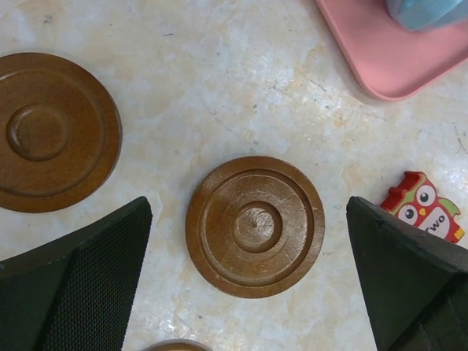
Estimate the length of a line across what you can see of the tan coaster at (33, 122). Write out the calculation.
Physical span ≈ 10.9 cm
Opposite edges: (33, 53), (33, 212)
Apparent span = 212 - 53 = 159 px
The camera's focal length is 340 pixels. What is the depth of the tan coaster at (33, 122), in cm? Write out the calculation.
Distance = focal length * physical span / apparent span = 340 * 10.9 / 159 = 23.3 cm
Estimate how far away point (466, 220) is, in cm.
30.8
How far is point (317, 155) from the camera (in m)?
0.280
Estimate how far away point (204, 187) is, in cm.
25.3
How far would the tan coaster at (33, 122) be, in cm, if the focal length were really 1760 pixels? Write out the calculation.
Distance = focal length * physical span / apparent span = 1760 * 10.9 / 159 = 120.7 cm
